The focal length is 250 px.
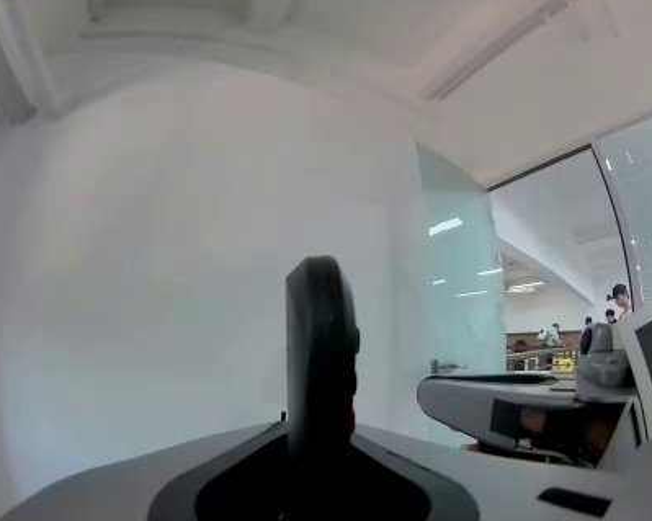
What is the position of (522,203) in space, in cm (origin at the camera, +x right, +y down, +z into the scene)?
(234.5, -75.1, 259.7)

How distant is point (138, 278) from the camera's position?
72.9 cm

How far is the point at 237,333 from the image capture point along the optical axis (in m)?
0.840

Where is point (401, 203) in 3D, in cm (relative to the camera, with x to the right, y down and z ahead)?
(43.1, -33.4, 141.1)

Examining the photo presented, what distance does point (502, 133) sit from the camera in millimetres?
1775

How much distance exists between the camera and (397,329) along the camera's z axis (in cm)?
118.5

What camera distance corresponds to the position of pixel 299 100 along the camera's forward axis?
1.281m

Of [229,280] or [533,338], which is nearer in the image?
[229,280]

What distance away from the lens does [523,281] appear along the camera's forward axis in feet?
12.881

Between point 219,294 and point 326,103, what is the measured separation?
123.3 centimetres

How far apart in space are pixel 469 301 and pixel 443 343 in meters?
0.367

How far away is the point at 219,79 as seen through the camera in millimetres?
1095

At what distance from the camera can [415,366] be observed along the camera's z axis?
1.185m

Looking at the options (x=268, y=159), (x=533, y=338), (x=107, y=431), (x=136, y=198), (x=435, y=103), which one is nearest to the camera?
(x=107, y=431)

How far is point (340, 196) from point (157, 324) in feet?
3.199

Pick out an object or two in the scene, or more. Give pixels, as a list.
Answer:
- black remote control [321,338]

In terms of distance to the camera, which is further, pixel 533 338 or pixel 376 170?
pixel 533 338

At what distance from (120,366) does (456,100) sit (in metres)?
3.181
